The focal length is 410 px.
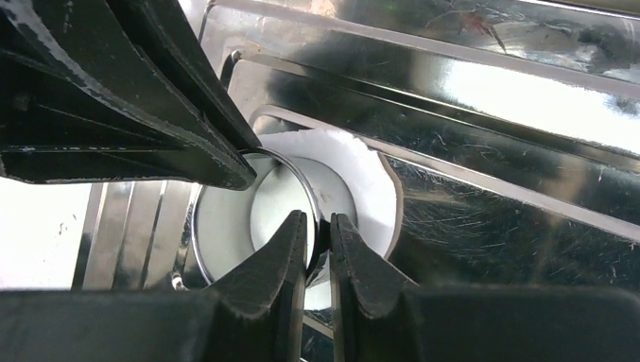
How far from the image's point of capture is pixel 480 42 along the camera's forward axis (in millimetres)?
150

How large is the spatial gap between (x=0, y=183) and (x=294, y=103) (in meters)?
0.243

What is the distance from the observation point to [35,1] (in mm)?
65

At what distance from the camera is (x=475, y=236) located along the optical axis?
155mm

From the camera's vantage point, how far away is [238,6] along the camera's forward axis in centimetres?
19.6

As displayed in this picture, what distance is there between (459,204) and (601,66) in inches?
2.63

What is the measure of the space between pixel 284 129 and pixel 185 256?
0.089 metres

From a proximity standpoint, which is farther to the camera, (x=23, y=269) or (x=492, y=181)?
(x=23, y=269)

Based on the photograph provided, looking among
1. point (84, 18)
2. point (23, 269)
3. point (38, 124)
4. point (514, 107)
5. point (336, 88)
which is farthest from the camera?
point (23, 269)

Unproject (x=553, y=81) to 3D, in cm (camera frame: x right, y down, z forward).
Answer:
(8.2, -3.5, 14.0)

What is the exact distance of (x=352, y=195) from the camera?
17.5 centimetres

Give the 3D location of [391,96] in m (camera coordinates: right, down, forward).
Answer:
(0.029, -0.034, 0.166)

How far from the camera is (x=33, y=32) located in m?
0.070

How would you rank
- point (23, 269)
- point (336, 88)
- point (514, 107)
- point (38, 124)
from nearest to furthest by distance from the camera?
point (38, 124), point (514, 107), point (336, 88), point (23, 269)

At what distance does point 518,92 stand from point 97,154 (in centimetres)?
14.6

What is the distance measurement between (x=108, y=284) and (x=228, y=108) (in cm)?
16.6

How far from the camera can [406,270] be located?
0.548 feet

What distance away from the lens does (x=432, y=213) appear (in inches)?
6.34

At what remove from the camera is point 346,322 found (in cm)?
8.5

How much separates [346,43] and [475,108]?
6.0 cm

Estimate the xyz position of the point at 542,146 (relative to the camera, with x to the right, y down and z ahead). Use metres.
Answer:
(0.079, -0.012, 0.143)

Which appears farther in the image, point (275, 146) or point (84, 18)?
point (275, 146)

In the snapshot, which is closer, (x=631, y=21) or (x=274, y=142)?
(x=631, y=21)
